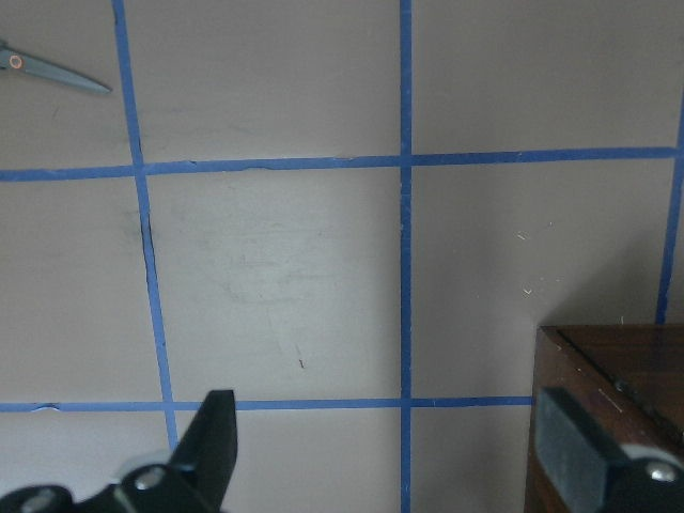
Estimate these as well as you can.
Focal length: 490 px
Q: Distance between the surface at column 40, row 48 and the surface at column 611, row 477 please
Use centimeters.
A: 51.0 centimeters
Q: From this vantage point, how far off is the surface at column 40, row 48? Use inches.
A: 16.8 inches
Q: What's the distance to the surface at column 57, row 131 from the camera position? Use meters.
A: 0.445 meters
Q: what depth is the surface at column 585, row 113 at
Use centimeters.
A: 42.3 centimeters
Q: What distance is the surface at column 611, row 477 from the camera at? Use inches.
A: 4.1 inches
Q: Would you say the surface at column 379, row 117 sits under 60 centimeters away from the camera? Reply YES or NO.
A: YES
